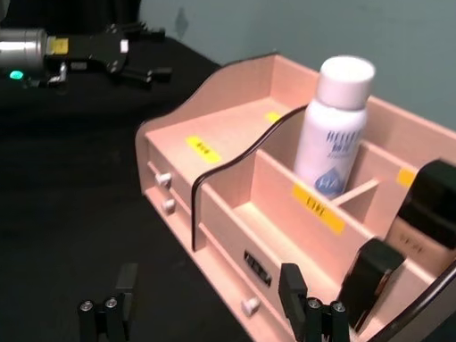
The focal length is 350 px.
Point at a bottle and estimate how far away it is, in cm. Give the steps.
Location: (335, 116)
Edges: (314, 186), (354, 57)
Apparent size = sqrt((354 - 314)**2 + (186 - 57)**2) = 135 px
True size ~ 9.9 cm
Distance from the camera = focal length * true size / apparent size = 350 * 9.9 / 135 = 25.7 cm
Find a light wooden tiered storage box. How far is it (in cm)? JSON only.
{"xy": [226, 147], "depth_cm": 35.1}
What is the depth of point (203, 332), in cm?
28.4
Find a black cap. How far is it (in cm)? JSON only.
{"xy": [442, 203], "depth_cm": 21.0}
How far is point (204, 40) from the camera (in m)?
0.791
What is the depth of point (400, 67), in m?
0.426
